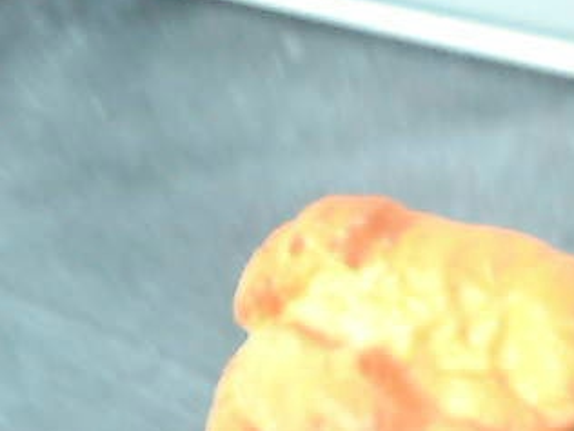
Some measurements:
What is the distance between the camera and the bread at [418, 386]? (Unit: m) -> Looks like 0.089 m.
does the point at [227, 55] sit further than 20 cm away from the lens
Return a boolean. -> true
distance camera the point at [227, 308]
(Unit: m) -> The camera is 0.305 m from the point at [227, 308].
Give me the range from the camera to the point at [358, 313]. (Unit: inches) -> Depth: 3.8 in.
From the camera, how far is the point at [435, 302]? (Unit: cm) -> The point at [435, 302] sits about 9.3 cm away.
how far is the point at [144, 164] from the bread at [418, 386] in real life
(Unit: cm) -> approx 27.2 cm
